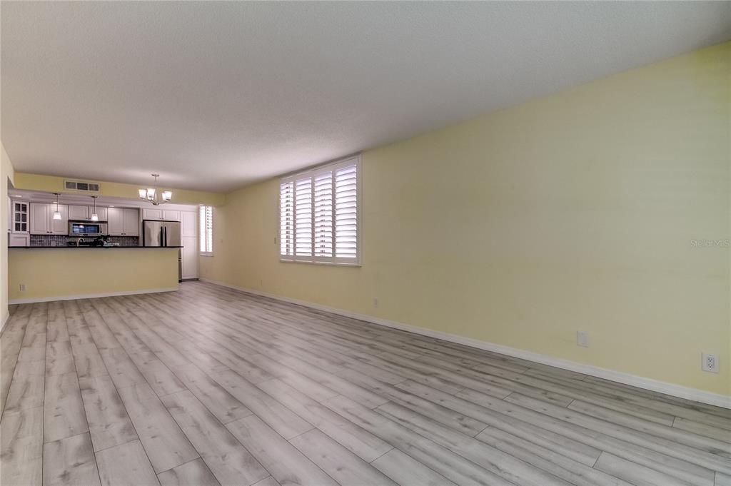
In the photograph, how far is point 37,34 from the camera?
2.21m

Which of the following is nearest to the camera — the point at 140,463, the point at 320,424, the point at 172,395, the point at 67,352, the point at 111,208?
the point at 140,463

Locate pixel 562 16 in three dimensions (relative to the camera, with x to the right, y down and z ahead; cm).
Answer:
(125, -144, 210)

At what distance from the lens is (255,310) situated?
5.66 metres

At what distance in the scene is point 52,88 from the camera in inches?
117

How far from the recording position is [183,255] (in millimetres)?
10523

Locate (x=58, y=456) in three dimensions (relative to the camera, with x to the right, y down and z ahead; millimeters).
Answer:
(-1631, 1133, 1764)

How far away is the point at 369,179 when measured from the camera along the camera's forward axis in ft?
16.2

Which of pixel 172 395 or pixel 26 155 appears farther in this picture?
pixel 26 155

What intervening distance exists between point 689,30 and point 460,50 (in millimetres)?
1520

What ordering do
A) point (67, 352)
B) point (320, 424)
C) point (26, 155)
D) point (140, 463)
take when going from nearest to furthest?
point (140, 463) → point (320, 424) → point (67, 352) → point (26, 155)

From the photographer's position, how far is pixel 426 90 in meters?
3.06

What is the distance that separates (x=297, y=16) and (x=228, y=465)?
8.50 ft

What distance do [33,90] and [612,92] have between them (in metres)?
5.11

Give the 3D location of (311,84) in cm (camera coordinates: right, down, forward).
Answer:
(-48, -141, 295)

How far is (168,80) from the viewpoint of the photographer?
2.85m

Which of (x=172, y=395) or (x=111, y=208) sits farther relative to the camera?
(x=111, y=208)

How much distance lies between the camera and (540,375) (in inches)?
114

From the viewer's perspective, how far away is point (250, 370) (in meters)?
2.99

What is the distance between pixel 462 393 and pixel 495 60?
2.58 m

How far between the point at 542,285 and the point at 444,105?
2.04 m

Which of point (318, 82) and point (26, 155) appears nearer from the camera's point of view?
point (318, 82)

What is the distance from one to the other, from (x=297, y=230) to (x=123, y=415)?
4339mm
